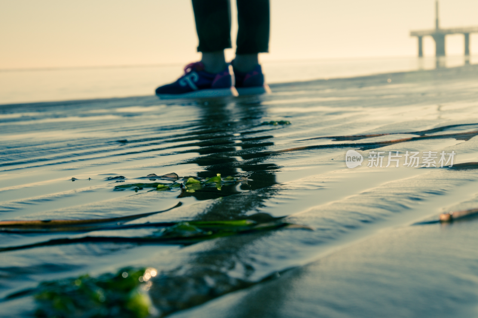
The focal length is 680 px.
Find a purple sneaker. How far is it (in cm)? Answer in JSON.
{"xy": [199, 83], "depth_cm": 215.7}
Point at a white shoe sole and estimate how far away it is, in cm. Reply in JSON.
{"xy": [201, 93], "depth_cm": 215.9}
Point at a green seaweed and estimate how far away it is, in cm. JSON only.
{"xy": [186, 184], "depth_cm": 96.3}
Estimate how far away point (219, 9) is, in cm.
198.5
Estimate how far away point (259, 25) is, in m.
2.06
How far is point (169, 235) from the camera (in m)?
0.83
